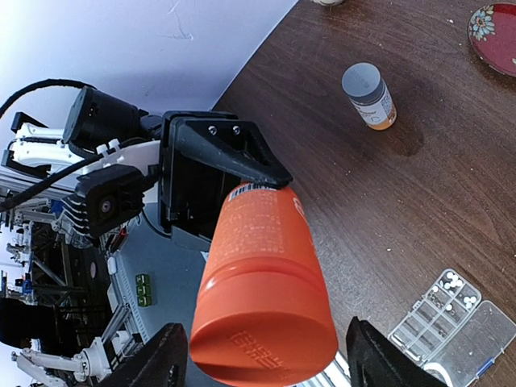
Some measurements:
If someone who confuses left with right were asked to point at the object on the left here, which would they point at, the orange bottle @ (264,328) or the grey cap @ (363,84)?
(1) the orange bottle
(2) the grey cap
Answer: (2) the grey cap
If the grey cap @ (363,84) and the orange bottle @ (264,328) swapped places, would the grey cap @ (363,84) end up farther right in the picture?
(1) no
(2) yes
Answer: (1) no
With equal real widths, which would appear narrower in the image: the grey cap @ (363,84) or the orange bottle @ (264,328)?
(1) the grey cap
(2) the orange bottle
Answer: (1) the grey cap
